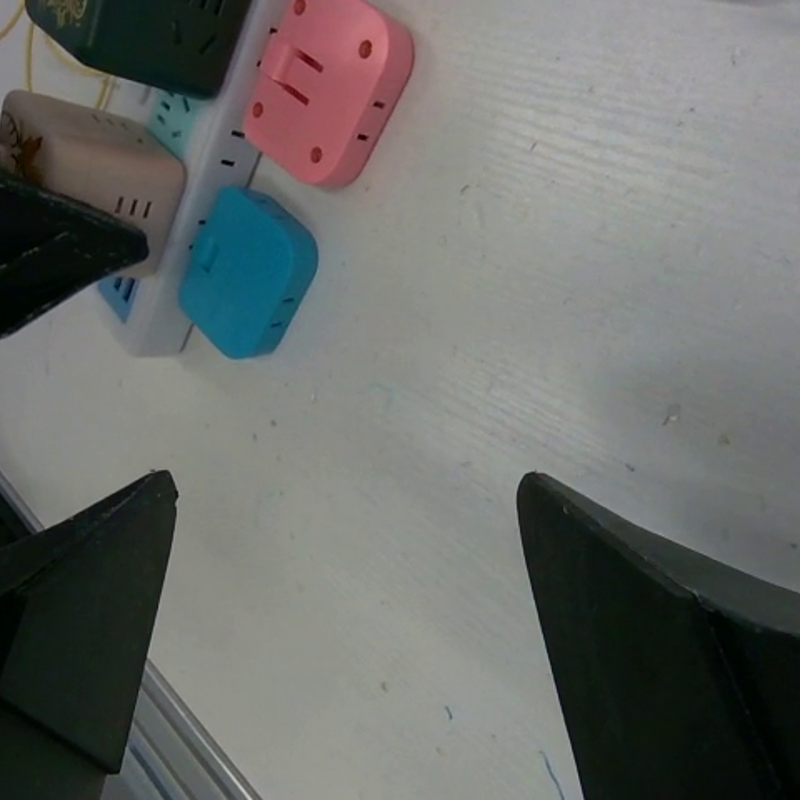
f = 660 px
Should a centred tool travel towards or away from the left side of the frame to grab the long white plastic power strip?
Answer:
Towards
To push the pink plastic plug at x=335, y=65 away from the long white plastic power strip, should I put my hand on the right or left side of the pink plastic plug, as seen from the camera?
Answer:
Left
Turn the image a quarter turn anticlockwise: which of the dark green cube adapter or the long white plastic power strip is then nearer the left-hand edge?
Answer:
The dark green cube adapter
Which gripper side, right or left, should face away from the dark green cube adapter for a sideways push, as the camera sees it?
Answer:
Right
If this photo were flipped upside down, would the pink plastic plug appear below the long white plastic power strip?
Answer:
Yes
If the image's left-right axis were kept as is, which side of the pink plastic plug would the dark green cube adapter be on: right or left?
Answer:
Left
